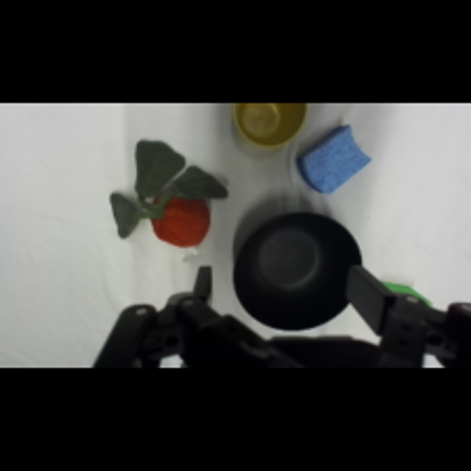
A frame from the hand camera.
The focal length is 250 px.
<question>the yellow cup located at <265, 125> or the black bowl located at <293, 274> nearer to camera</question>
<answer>the yellow cup</answer>
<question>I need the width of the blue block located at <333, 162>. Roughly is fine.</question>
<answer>3 inches</answer>
